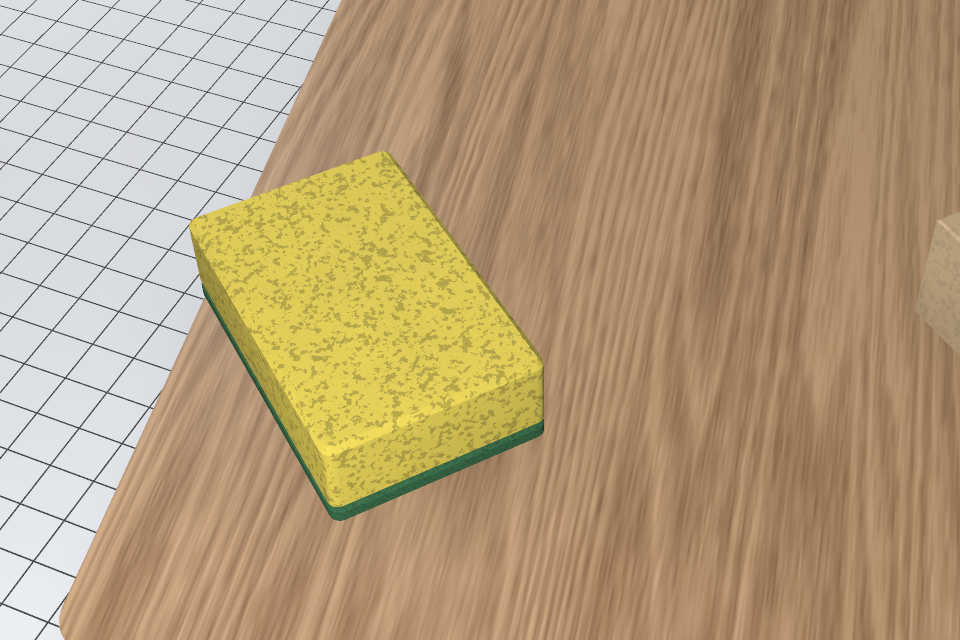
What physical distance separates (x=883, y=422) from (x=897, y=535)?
44mm

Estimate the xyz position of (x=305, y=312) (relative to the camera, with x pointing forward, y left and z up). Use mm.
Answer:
(514, 55, 2)

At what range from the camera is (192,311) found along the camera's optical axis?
56.7cm

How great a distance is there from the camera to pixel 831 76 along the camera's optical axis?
25.20 inches

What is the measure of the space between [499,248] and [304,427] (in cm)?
12.5

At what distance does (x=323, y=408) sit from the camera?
487 mm

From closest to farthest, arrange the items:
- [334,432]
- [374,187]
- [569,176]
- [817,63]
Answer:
[334,432]
[374,187]
[569,176]
[817,63]

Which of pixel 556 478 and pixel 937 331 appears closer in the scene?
pixel 556 478

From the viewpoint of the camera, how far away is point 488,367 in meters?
0.496

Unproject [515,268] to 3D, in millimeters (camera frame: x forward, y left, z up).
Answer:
(573, -12, 18)

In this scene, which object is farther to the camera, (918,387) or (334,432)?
(918,387)

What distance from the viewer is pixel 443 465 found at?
50.8 cm

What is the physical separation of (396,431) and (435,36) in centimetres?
23.4

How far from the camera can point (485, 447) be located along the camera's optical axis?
51.2 cm

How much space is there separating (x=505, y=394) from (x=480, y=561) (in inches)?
1.99

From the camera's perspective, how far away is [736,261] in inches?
22.54

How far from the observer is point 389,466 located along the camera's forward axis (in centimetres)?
49.3
